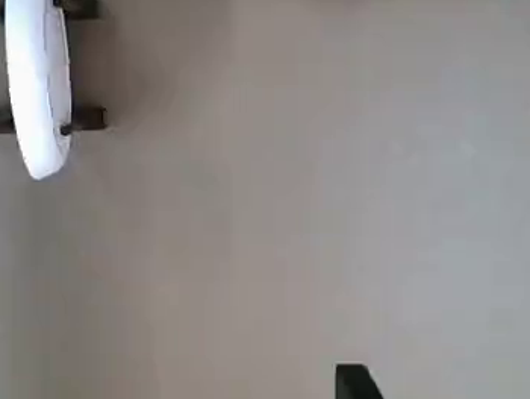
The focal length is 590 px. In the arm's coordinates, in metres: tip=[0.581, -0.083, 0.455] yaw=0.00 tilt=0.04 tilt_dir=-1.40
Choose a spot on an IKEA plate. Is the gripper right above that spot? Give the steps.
IKEA plate: at (38, 87)
Going straight down, the gripper lands at: (190, 146)
Gap right in the picture ≈ -0.105 m
Gap up in the picture ≈ 0.066 m
Picture right, in the arm's axes = (cos(yaw), sin(yaw)) = (cos(0.00), sin(0.00)) = (1.000, 0.000)
Picture up, in the arm's axes = (-sin(yaw), cos(yaw)) = (0.000, 1.000)
Move = gap right × picture right + gap up × picture up = -0.105 × (1.000, 0.000) + 0.066 × (0.000, 1.000) = (-0.105, 0.066) m
Target = tip + move = (0.581, -0.083) + (-0.105, 0.066) = (0.476, -0.017) m
Distance to move = √((-0.105)² + 0.066²) = 0.124 m
Lined up (within 0.02 m)? 0.124 ≥ 0.02, so no
